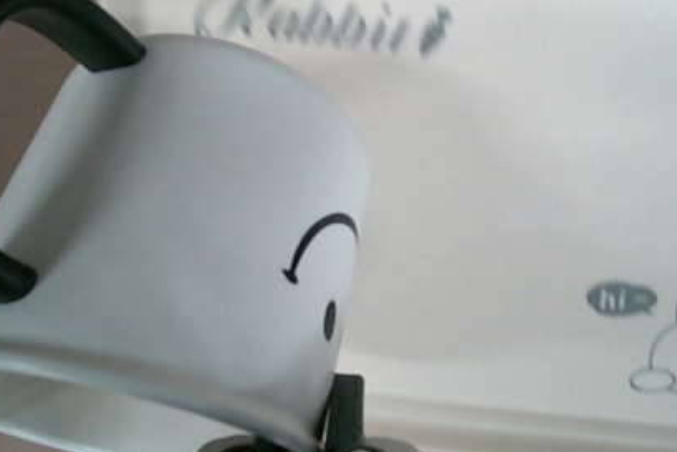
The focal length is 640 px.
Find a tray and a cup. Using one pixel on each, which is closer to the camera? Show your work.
Tray: pixel (614, 105), depth: about 22.3 cm
Cup: pixel (144, 300), depth: about 11.5 cm
Comparison: 11.5 < 22.3
Answer: cup
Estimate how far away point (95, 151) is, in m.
0.129
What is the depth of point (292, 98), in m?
0.151
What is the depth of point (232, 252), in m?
0.126
